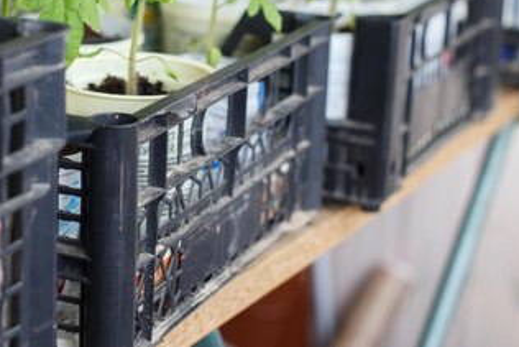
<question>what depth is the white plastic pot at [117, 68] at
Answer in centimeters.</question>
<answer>159.4cm</answer>
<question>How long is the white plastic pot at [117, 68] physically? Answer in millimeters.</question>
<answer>122mm</answer>
